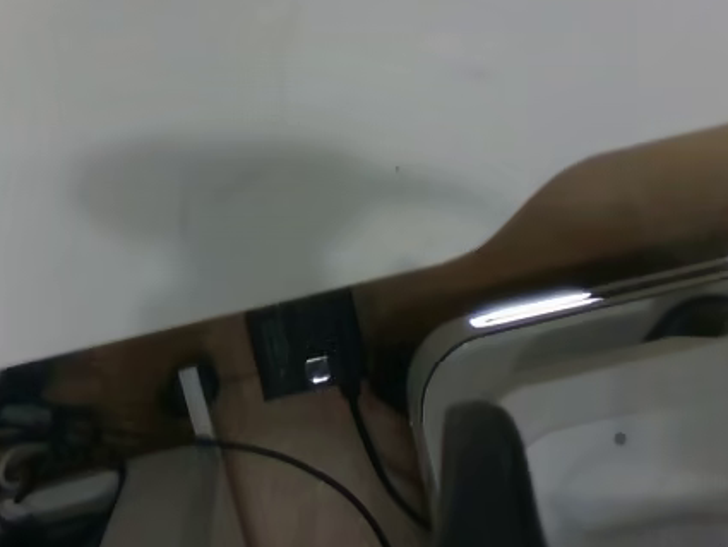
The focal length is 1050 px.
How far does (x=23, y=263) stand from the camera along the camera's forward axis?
1.138 feet

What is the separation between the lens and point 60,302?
0.350 m

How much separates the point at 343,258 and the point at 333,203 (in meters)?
0.019

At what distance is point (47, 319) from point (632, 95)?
0.213 metres

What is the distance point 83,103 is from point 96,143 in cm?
1.4

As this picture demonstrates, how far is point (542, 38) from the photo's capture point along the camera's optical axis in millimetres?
357

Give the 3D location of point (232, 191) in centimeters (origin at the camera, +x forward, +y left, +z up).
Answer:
(35.2, 4.5, 2.8)

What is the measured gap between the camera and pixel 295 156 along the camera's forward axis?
1.158ft

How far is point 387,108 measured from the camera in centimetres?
35.4

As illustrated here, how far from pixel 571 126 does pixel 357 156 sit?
7.4 centimetres

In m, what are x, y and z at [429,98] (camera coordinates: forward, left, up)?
(0.355, -0.022, 0.059)

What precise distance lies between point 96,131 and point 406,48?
0.107m

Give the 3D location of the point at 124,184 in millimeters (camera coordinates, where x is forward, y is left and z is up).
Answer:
(347, 80, 30)

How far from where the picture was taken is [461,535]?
0.098m

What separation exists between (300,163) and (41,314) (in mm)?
101

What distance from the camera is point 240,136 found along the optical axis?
0.350 m

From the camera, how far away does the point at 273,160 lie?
0.352 m

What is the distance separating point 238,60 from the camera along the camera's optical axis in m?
0.346
